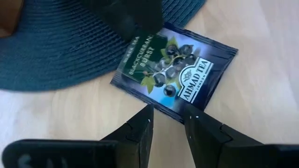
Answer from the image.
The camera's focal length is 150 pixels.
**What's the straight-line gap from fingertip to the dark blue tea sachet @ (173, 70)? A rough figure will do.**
Roughly 3 cm

